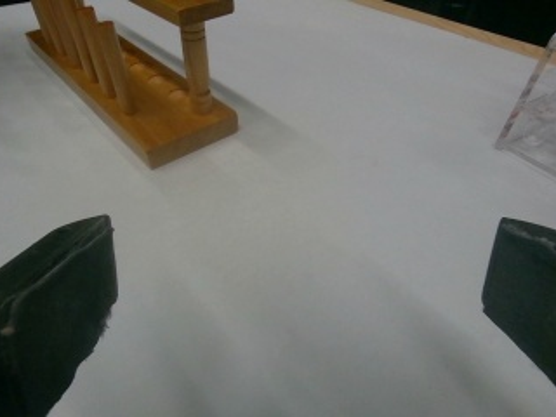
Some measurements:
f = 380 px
camera depth of the spot at (198, 216) - 20.2 cm
camera depth of the spot at (509, 291) - 8.1 cm
camera depth of the spot at (497, 138) - 26.5 cm
camera depth of the spot at (18, 75) - 31.3 cm
camera depth of the spot at (511, 377) - 14.6 cm
